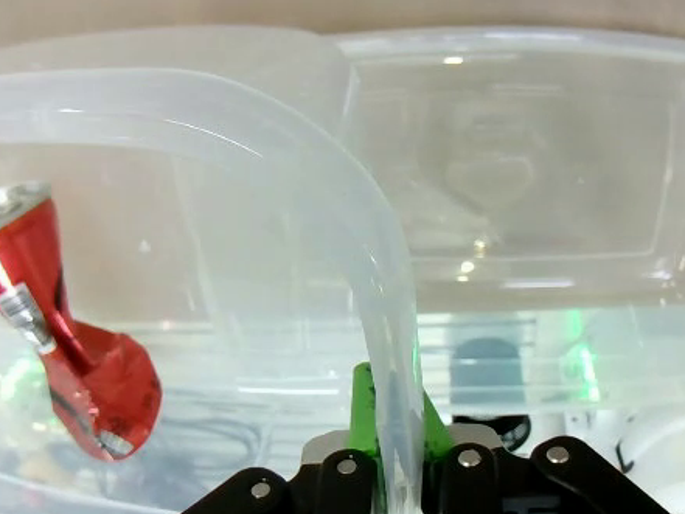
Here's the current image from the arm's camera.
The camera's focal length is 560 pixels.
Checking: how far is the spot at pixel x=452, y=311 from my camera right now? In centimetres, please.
39.9
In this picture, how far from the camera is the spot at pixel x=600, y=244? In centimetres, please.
35.7
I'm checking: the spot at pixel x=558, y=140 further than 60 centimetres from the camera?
no
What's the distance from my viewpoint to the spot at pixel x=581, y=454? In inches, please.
3.9
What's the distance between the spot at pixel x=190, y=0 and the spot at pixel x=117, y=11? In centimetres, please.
5.3
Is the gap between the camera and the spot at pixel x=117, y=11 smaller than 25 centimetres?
no
